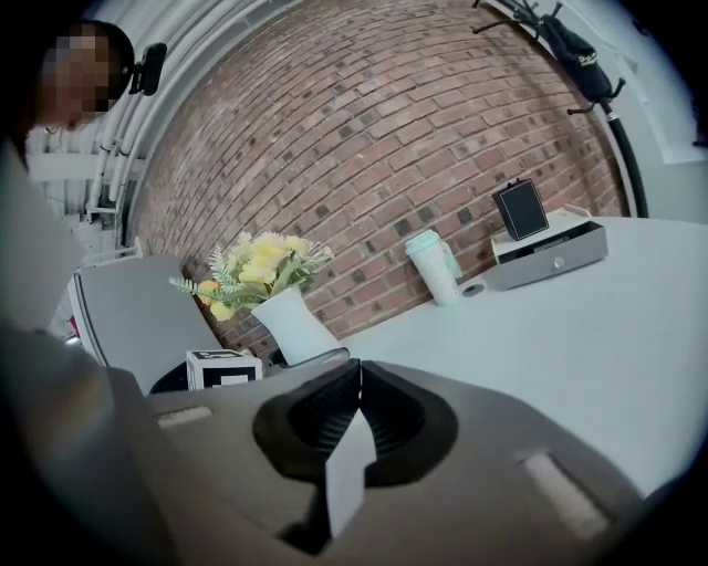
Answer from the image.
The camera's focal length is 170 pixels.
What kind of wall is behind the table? The wall behind the table is made of reddish brick.
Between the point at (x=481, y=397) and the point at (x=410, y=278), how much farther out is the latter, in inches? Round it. 18 inches more distance.
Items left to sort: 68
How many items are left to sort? 68 items
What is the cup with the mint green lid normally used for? Holding a drink
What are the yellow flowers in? A white vase
